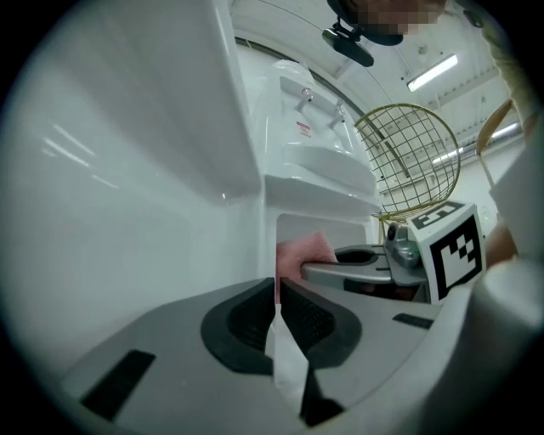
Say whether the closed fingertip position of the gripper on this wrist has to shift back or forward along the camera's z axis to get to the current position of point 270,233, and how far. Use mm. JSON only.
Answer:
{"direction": "forward", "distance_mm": 58}

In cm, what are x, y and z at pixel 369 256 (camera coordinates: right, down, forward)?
(11.8, 5.0, 13.3)

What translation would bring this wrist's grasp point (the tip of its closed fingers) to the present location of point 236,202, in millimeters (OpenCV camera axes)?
(-43, -66, 10)

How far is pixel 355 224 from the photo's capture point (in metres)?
0.252

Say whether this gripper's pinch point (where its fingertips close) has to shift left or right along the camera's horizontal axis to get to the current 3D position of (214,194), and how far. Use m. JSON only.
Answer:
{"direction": "left", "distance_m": 0.055}

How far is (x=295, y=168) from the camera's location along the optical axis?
155 mm

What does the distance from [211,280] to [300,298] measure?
0.220 feet

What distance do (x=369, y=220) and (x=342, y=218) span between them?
10.8 centimetres

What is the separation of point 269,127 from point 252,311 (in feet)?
0.708

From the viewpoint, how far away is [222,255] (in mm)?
102

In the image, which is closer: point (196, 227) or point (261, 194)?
point (196, 227)

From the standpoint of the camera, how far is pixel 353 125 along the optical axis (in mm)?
334

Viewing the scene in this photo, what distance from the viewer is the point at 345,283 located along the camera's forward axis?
10.6 centimetres

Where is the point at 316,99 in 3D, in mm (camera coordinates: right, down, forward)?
(125, -336, 285)

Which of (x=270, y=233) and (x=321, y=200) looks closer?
(x=270, y=233)

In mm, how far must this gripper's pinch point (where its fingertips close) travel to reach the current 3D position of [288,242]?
67

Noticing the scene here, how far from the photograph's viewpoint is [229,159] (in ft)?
0.264

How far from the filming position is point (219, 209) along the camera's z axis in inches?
4.20

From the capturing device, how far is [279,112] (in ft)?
0.629

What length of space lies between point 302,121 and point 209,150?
0.278 meters

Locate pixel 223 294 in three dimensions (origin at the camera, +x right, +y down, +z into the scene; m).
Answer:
(-0.033, 0.052, 0.074)

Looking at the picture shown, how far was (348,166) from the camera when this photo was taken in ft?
0.562

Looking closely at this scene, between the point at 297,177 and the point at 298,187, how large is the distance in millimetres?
18

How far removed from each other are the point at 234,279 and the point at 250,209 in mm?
67

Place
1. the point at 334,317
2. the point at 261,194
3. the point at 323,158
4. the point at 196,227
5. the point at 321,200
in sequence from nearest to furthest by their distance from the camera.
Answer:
the point at 334,317, the point at 196,227, the point at 261,194, the point at 323,158, the point at 321,200

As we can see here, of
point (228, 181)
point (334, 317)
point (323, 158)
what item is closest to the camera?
point (334, 317)

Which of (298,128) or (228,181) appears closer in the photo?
(228,181)
